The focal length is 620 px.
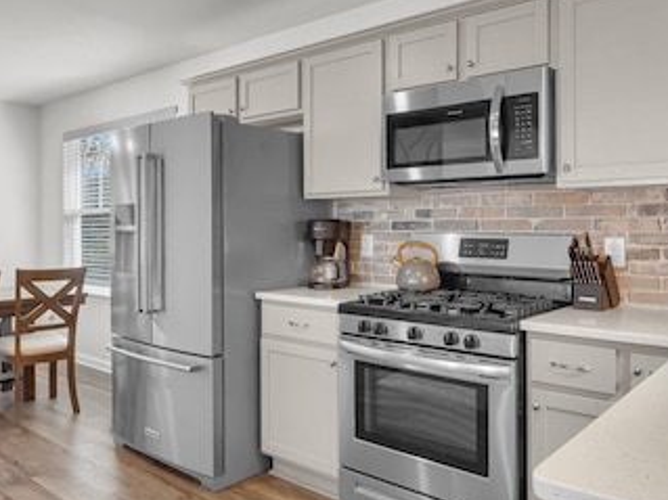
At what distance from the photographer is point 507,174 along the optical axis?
254 centimetres

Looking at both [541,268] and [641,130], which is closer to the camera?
[641,130]

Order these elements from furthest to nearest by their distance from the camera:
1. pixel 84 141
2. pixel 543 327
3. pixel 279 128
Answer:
pixel 84 141, pixel 279 128, pixel 543 327

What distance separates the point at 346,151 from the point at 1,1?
6.80 ft

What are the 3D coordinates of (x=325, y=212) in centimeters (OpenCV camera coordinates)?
(-6, -22, 352)

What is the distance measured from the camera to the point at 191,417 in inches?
120

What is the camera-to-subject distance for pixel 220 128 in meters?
2.94

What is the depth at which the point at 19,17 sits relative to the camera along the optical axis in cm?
351

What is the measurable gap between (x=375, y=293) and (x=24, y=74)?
364 cm

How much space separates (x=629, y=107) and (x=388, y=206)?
130 cm

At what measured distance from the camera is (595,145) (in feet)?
7.79

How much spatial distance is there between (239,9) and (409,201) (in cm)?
147

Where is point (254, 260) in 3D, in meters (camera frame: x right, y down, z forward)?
(-0.41, 0.05, 3.13)

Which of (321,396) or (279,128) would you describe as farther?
(279,128)

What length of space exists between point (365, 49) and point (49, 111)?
422cm

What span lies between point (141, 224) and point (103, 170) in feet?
8.29

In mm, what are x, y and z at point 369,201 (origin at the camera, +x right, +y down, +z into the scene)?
(185, -266, 3386)

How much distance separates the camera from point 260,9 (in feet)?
11.4

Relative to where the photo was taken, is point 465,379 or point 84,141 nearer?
point 465,379

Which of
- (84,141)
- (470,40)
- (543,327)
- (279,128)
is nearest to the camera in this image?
(543,327)

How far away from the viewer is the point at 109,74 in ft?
16.1

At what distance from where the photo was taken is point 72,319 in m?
4.10

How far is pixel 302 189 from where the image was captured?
337cm
